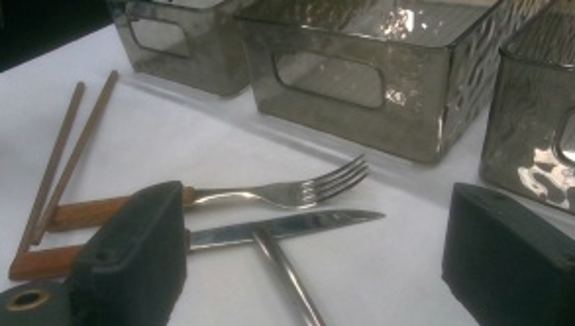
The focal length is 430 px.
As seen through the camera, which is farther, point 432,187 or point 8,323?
point 432,187

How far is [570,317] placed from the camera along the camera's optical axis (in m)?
0.07

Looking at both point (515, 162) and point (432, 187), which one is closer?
point (515, 162)

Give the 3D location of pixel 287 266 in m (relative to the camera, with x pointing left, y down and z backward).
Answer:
(0.000, 0.053, -0.216)

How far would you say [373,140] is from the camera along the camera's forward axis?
0.28 meters

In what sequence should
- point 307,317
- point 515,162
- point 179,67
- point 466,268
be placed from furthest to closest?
1. point 179,67
2. point 515,162
3. point 307,317
4. point 466,268

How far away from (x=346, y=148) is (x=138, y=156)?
154 mm

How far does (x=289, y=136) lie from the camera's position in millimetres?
309

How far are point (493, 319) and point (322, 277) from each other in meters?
0.13

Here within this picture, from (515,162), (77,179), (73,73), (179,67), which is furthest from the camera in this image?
(73,73)

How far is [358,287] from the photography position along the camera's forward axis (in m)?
0.20

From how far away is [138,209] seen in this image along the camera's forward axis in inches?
3.36

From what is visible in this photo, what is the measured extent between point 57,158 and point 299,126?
191 millimetres

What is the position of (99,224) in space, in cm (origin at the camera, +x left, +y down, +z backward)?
(11.7, 3.8, -25.9)

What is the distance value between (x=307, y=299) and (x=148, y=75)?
1.016 ft

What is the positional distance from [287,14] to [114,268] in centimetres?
30.3

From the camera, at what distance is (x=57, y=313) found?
6.1 cm

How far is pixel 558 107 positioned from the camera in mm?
189

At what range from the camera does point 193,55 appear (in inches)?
14.15

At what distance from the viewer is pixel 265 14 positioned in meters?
0.32

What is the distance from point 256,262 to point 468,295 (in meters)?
0.15

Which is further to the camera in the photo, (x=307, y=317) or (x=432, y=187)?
(x=432, y=187)

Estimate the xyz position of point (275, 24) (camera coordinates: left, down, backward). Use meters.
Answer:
(0.008, -0.087, -0.273)
